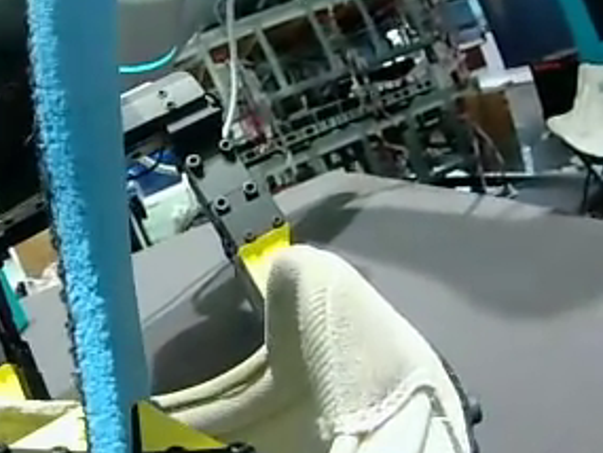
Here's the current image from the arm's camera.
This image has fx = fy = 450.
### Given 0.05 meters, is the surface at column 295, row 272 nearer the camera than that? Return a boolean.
false

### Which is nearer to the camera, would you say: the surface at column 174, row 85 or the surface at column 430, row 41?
surface at column 174, row 85

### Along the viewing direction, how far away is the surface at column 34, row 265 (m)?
2.60

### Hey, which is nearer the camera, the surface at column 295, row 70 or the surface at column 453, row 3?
surface at column 295, row 70

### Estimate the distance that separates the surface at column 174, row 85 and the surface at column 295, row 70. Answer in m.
2.37

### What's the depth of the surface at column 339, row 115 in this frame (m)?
2.42

